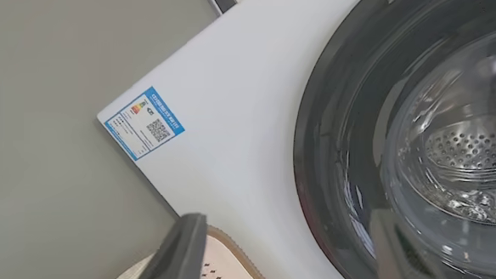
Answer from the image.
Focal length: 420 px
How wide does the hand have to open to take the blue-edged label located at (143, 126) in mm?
61 millimeters.

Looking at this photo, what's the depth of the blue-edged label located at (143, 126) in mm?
529 millimeters.

